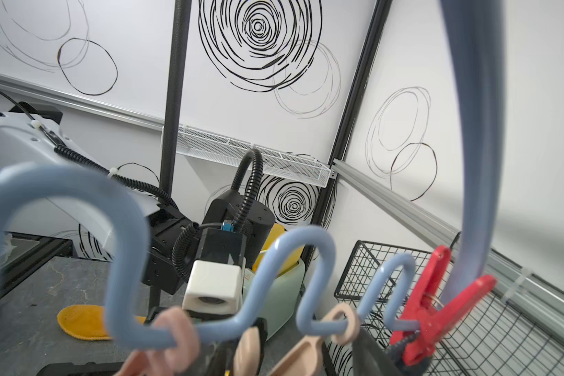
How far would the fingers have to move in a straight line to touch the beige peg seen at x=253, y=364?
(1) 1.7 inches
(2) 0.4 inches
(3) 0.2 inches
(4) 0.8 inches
4
